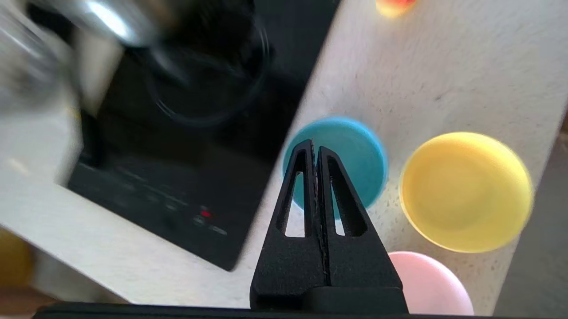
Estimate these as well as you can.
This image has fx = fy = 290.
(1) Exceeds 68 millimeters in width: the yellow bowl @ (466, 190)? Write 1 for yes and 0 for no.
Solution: 1
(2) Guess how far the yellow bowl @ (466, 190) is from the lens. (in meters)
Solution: Roughly 0.325 meters.
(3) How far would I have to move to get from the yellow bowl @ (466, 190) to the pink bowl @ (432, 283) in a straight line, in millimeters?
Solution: Roughly 111 millimeters.
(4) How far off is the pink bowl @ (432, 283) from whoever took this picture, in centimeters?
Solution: Roughly 30.7 centimeters.
